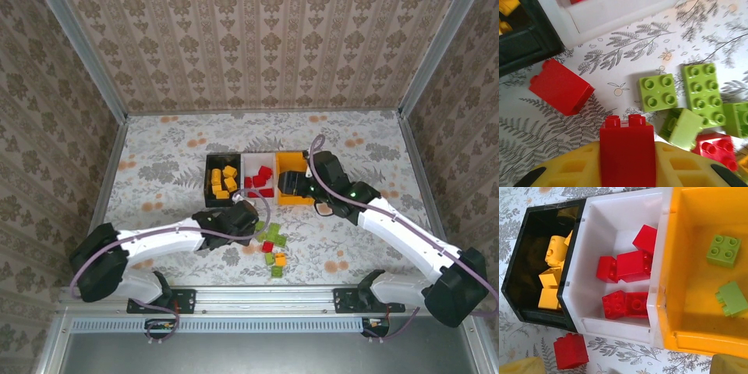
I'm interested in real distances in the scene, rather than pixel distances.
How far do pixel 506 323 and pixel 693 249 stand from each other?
0.356 metres

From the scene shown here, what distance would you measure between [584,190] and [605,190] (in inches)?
1.99

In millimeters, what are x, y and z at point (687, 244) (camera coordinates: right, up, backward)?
(81, 46, -282)

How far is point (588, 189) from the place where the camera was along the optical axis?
430 mm

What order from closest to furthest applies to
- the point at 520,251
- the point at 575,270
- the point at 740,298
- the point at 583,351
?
the point at 740,298
the point at 575,270
the point at 583,351
the point at 520,251

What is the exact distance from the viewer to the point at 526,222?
35.4 cm

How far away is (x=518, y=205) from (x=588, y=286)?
349mm

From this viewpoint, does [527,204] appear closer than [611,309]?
No

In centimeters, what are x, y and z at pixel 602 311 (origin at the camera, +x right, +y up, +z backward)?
(-3.1, -4.6, -33.0)

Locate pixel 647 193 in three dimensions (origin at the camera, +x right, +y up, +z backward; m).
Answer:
(0.028, 0.103, -0.265)

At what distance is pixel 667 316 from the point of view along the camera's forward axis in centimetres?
21.9

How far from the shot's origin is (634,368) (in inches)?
11.38

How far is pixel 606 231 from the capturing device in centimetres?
33.6

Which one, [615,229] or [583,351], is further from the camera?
[615,229]

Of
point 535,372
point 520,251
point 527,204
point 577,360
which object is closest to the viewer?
point 535,372

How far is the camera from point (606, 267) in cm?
31.4

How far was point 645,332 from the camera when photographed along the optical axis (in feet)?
0.829

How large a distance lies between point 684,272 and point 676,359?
0.105 metres

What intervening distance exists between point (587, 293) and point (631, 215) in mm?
122

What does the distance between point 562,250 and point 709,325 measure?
0.257 meters

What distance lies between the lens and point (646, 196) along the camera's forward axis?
266mm

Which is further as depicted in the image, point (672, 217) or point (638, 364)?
point (638, 364)

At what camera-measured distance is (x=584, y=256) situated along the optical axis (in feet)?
0.963
